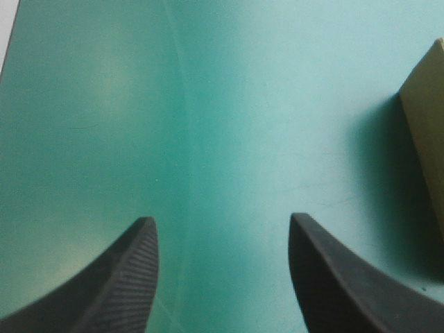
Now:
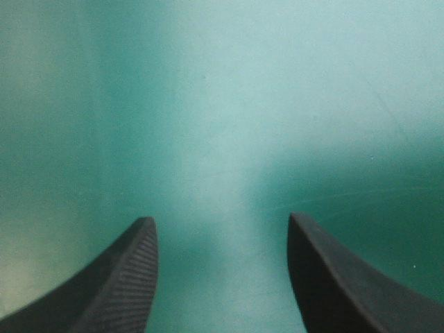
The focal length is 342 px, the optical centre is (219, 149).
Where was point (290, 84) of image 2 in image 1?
[334, 87]
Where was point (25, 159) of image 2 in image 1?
[139, 136]
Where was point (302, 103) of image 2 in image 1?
[343, 102]
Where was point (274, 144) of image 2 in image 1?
[319, 133]
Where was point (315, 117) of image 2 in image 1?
[354, 113]
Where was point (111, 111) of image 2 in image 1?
[196, 106]
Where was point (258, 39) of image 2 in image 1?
[309, 53]
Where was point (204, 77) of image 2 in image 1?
[265, 82]
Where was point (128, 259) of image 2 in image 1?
on the gripper
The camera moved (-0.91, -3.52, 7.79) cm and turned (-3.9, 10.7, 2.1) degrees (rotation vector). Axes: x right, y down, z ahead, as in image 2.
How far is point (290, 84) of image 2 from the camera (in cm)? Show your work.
Same point in image 1: (334, 87)
Lens distortion: small
Corrected for the turn = (334, 87) rotated by (3.9, -10.7, -2.1) degrees = (265, 63)
Disparity in x = 265 - 290 = -25 px
Pixels from centre = 265 - 219 = 46 px
Depth = (focal length · move right - pixels from centre · move ahead) / disparity = (342 · (-0.91) - 46 · 7.79) / (-25) = (-311.22 - 358.34) / (-25) = -669.56 / (-25) = 26.8 cm
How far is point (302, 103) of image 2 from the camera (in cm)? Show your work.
Same point in image 1: (343, 102)
Lens distortion: small
Corrected for the turn = (343, 102) rotated by (3.9, -10.7, -2.1) degrees = (273, 78)
Disparity in x = 273 - 302 = -29 px
Pixels from centre = 273 - 219 = 54 px
Depth = (focal length · move right - pixels from centre · move ahead) / disparity = (342 · (-0.91) - 54 · 7.79) / (-29) = (-311.22 - 420.66) / (-29) = -731.88 / (-29) = 25.2 cm
